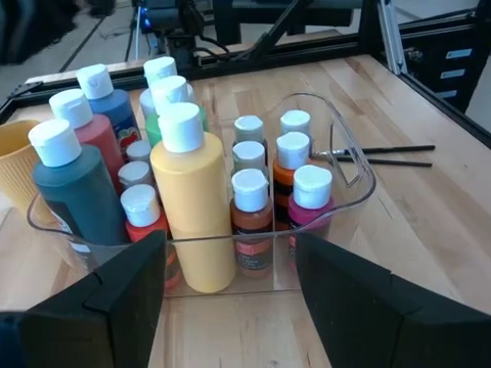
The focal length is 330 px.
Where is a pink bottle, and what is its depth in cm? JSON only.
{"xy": [70, 103], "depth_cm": 24.8}
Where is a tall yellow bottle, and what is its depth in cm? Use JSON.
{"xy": [188, 164], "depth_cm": 20.6}
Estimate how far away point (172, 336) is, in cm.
26.9
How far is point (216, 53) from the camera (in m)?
0.731
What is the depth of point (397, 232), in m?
0.314
